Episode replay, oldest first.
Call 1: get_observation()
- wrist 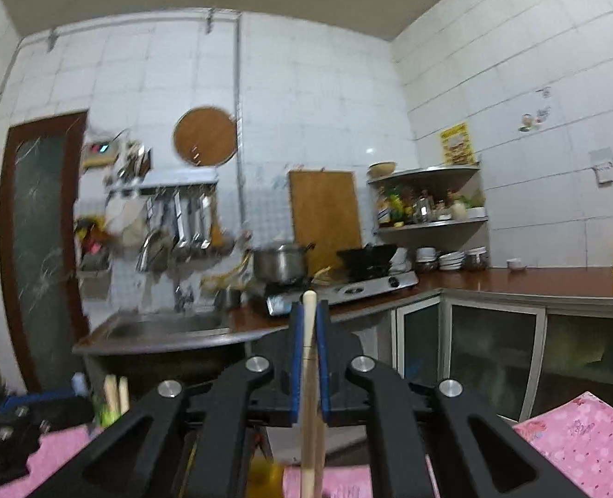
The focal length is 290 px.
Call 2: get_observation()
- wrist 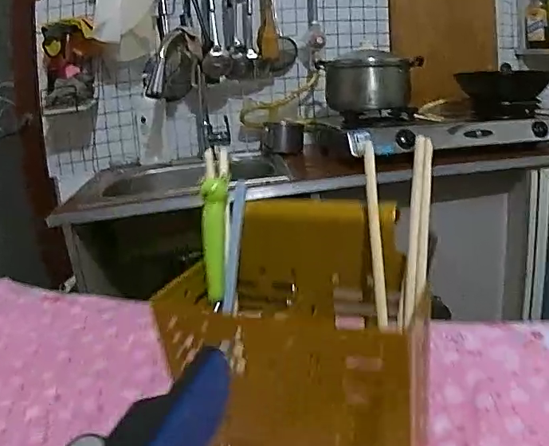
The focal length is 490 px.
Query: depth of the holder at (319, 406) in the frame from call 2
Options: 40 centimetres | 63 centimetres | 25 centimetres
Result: 25 centimetres
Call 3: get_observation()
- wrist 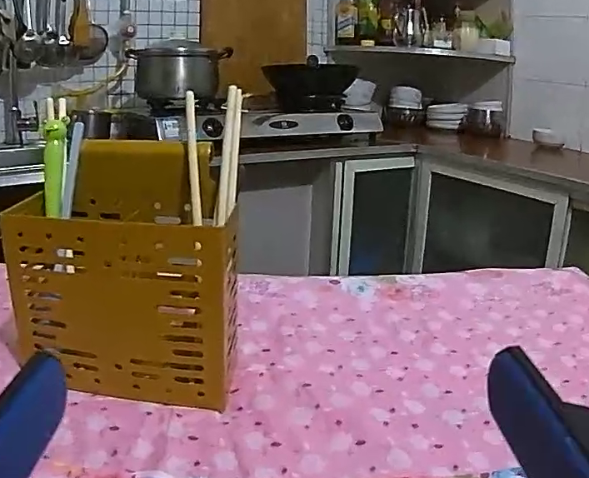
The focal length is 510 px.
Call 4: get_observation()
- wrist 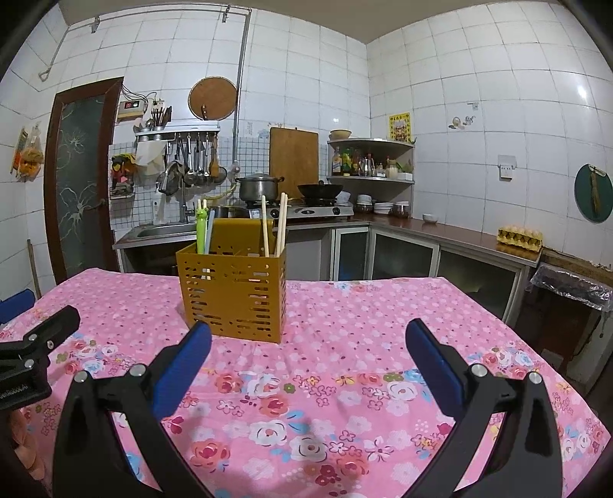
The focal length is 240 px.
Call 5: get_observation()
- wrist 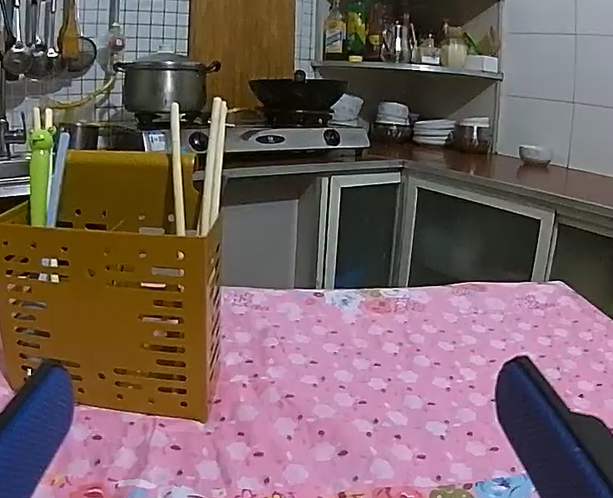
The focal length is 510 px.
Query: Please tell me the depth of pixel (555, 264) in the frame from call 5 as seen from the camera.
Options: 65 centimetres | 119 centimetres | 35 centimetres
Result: 119 centimetres
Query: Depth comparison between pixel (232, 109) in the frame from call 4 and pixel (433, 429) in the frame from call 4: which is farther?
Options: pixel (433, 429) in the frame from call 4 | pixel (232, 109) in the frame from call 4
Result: pixel (232, 109) in the frame from call 4
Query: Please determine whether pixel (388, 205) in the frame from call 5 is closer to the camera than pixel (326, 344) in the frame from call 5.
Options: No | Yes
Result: No
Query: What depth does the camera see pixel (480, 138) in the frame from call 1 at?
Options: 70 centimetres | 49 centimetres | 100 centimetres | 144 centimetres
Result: 144 centimetres
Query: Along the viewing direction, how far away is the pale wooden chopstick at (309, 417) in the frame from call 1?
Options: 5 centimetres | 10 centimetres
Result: 10 centimetres
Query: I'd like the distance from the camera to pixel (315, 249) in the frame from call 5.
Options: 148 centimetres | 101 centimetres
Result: 148 centimetres
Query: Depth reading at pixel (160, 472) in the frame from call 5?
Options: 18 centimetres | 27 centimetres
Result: 27 centimetres
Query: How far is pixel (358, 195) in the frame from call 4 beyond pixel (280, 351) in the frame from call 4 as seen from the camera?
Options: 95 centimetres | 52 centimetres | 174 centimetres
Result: 174 centimetres
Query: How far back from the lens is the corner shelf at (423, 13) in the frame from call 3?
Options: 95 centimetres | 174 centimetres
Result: 174 centimetres
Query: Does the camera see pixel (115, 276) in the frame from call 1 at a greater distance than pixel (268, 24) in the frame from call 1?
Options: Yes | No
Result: No
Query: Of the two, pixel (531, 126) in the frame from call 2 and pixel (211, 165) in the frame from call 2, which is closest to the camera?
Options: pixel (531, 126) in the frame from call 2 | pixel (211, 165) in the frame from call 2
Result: pixel (211, 165) in the frame from call 2
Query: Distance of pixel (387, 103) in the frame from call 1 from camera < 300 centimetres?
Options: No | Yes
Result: Yes
